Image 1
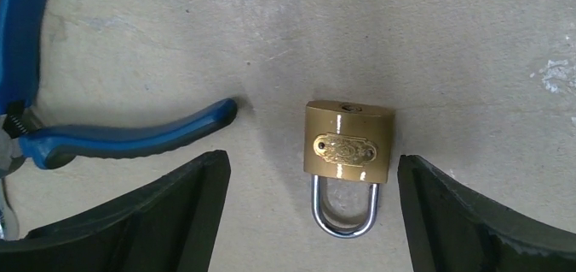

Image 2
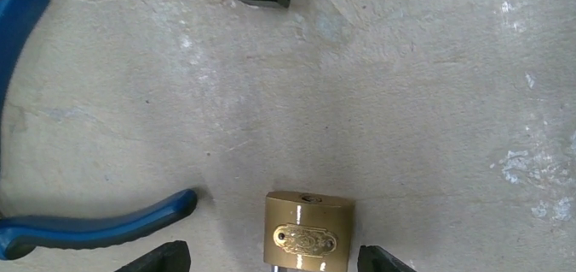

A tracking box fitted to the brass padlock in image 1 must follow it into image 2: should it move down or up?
Down.
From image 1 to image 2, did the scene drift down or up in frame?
Down.
